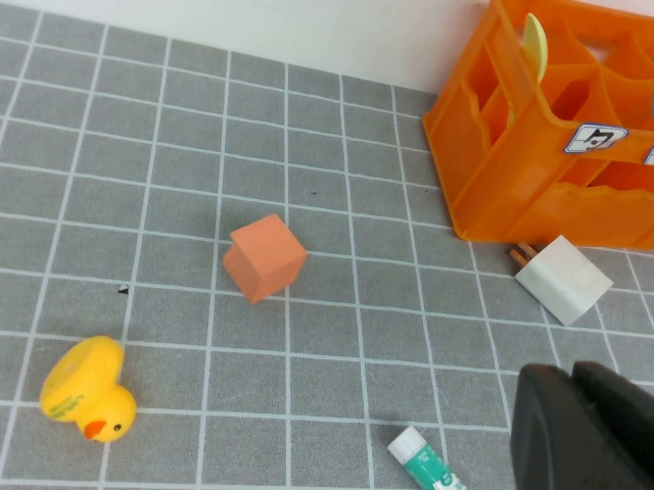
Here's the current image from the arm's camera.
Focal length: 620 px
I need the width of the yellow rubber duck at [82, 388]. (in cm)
~4.7cm
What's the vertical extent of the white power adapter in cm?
~3.1cm
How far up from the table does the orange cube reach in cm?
~3.9cm
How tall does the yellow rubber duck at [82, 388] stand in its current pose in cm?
~4.3cm
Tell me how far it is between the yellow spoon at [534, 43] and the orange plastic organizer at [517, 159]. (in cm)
~7.3cm
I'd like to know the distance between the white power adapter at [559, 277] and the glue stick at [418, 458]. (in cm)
~18.1cm
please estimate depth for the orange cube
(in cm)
~37.8cm
